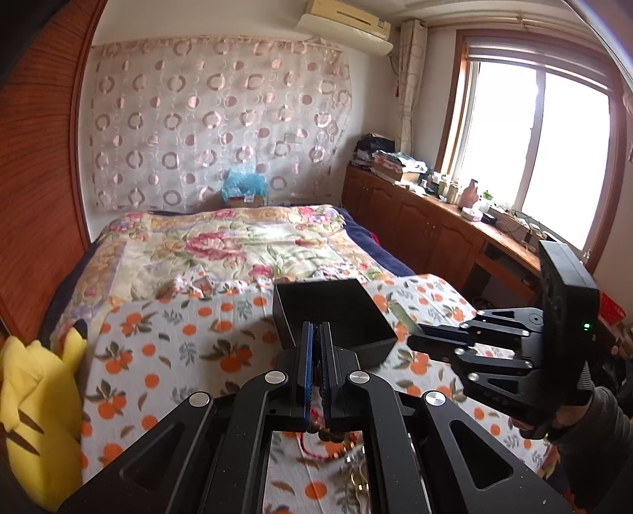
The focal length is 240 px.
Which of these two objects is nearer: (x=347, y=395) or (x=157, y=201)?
(x=347, y=395)

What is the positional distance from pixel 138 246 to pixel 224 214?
1.754 feet

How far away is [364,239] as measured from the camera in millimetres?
1332

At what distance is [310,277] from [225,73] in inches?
67.67

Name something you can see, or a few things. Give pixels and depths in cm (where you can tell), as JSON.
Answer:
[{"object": "black open box", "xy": [332, 316]}, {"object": "floral quilt", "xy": [237, 245], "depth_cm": 106.3}, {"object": "yellow plush toy", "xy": [36, 415]}]

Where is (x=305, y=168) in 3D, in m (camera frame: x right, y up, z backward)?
(-0.098, 0.894, -2.037)

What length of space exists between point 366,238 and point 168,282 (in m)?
1.027

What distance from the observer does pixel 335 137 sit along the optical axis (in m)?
1.974

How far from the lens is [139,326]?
0.276 metres

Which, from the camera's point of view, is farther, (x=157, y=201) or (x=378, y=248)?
(x=157, y=201)

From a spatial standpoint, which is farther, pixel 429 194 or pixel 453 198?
pixel 429 194

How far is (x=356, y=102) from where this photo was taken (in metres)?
1.870

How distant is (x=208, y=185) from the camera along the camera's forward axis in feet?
5.900

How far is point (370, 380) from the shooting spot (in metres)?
0.076

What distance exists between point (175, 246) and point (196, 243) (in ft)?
0.340

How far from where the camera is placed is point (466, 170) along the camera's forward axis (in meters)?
1.647

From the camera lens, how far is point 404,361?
313mm

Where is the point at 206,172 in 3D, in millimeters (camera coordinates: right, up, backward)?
(-896, 787, -1740)
